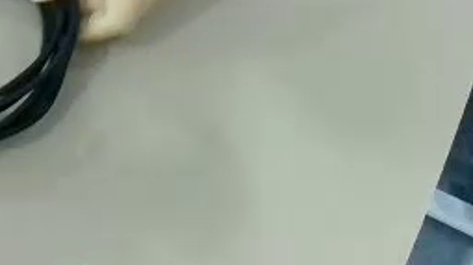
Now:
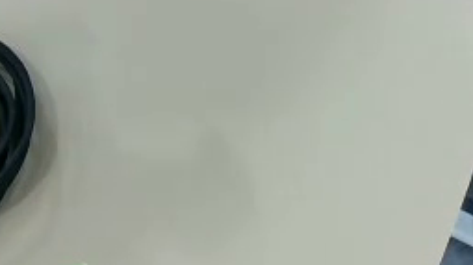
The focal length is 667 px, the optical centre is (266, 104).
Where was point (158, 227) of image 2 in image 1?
[140, 194]
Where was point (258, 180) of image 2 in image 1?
[239, 149]
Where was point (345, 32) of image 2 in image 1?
[326, 6]
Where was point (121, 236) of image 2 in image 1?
[104, 204]
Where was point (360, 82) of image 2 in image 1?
[341, 54]
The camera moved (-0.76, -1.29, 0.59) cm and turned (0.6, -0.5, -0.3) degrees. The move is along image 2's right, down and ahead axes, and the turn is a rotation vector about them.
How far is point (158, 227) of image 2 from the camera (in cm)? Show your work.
Match in image 1: (140, 194)
Lens distortion: small
Corrected for the turn = (140, 194) rotated by (-0.6, 0.5, 0.3) degrees = (145, 200)
Disparity in y = 200 - 227 = -27 px
Pixels from centre = 200 - 104 = 96 px
Depth = (focal length * move down - pixels from centre * move ahead) / disparity = (667 * (-1.29) - 96 * 0.59) / (-27) = (-860.43 - 56.64) / (-27) = -917.07 / (-27) = 34.0 cm
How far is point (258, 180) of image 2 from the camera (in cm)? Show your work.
Match in image 1: (239, 149)
Lens distortion: small
Corrected for the turn = (239, 149) rotated by (-0.6, 0.5, 0.3) degrees = (245, 156)
Disparity in y = 156 - 180 = -24 px
Pixels from centre = 156 - 104 = 52 px
Depth = (focal length * move down - pixels from centre * move ahead) / disparity = (667 * (-1.29) - 52 * 0.59) / (-24) = (-860.43 - 30.68) / (-24) = -891.11 / (-24) = 37.1 cm
